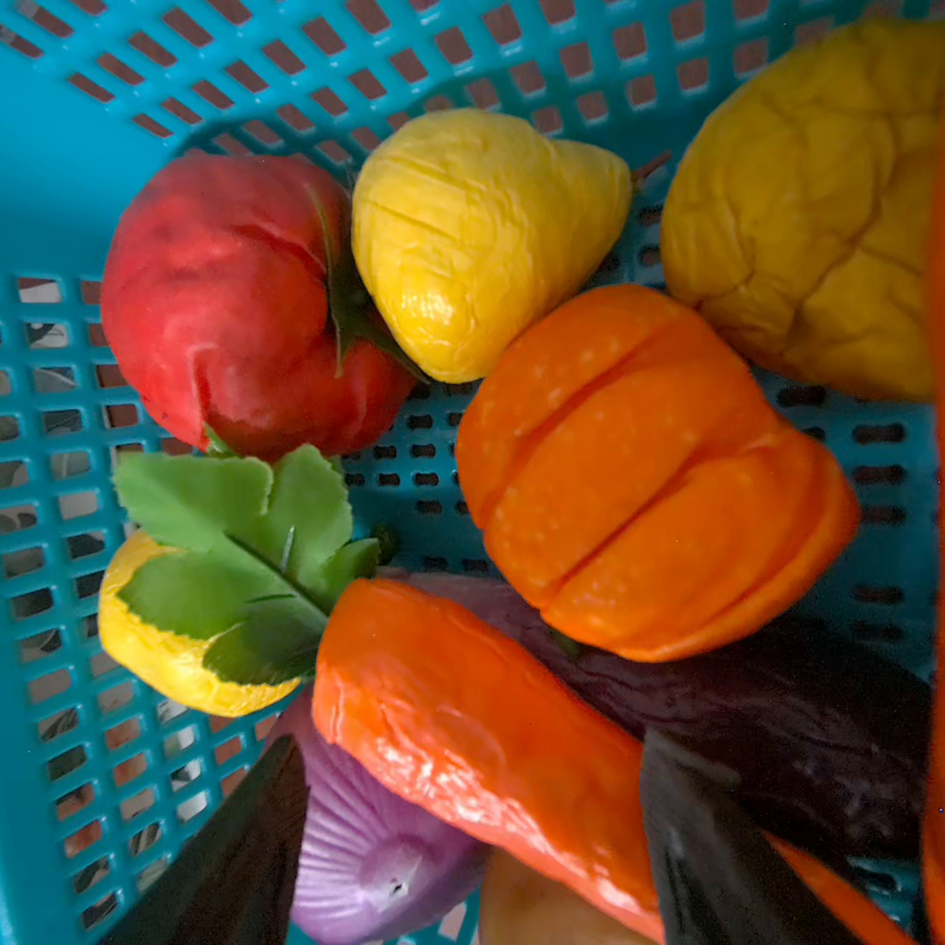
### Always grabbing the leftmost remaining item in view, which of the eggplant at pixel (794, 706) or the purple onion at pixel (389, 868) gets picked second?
The eggplant

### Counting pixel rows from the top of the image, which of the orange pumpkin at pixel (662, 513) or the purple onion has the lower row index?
The orange pumpkin

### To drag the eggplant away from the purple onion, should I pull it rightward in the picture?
Yes

